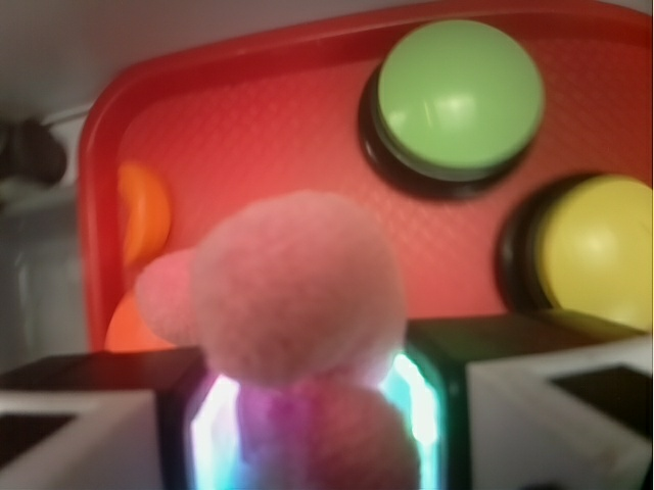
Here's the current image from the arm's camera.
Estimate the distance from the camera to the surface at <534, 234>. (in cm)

13.9 centimetres

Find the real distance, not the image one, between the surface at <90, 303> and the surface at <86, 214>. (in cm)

4.9 centimetres

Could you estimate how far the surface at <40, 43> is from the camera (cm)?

15.5 centimetres

